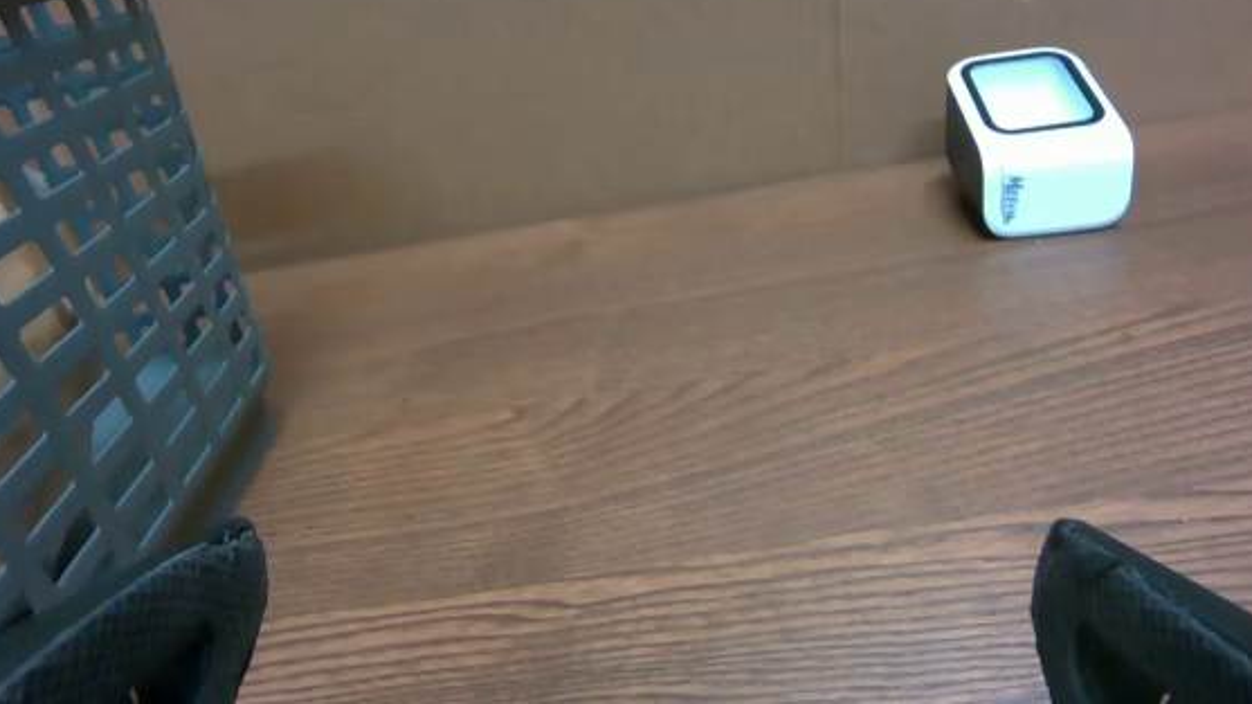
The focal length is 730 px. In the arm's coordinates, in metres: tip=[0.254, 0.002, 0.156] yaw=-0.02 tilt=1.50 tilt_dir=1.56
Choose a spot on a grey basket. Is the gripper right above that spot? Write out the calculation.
Grey basket: pixel (43, 66)
Going straight down, the gripper lands: below the image
Error right in the image ~ -0.211 m
Error up in the image ~ 0.206 m
Image right, in the arm's axes = (cos(yaw), sin(yaw)) = (cos(-0.02), sin(-0.02)) = (1.000, -0.020)
Image up, in the arm's axes = (-sin(yaw), cos(yaw)) = (0.020, 1.000)
Move = error right * image right + error up * image up = -0.211 * (1.000, -0.020) + 0.206 * (0.020, 1.000) = (-0.207, 0.210) m
Goal = tip + move = (0.254, 0.002) + (-0.207, 0.210) = (0.047, 0.212) m
Distance to move = sqrt((-0.207)**2 + 0.210**2) = 0.295 m
Lined up (within 0.02 m)? 0.295 >= 0.02, so no
